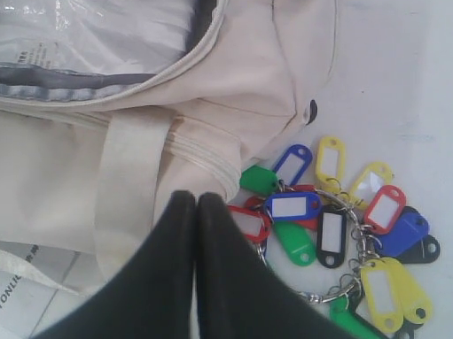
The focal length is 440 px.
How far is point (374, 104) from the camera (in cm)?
40.4
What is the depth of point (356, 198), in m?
0.36
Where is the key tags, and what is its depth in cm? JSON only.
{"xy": [331, 234], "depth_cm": 34.4}
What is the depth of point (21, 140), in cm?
29.5
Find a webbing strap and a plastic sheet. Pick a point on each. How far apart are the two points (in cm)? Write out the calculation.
Webbing strap: pixel (131, 173), depth ≈ 26.5 cm
Plastic sheet: pixel (65, 13), depth ≈ 37.7 cm
Gap in the image plane ≈ 14.2 cm
Depth gap = 37.7 - 26.5 = 11.2 cm
Distance = sqrt(gap in the image plane^2 + depth gap^2) = sqrt(14.2^2 + 11.2^2) = 18.1 cm
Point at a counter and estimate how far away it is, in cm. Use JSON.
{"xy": [419, 49], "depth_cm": 43.1}
